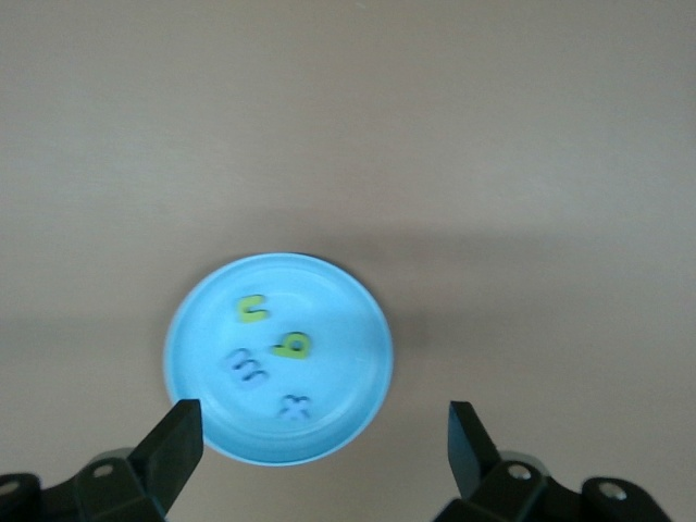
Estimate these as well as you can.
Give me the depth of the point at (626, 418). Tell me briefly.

From the lens, the point at (626, 418) is about 46.8 cm away.

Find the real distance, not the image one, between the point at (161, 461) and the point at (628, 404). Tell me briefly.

The point at (161, 461) and the point at (628, 404) sit about 51.1 cm from each other.

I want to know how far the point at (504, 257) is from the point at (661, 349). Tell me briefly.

Between the point at (504, 257) and the point at (661, 349), the distance is 22.0 cm.

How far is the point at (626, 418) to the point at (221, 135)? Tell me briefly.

Between the point at (626, 418) and the point at (221, 135), the distance is 52.0 cm.

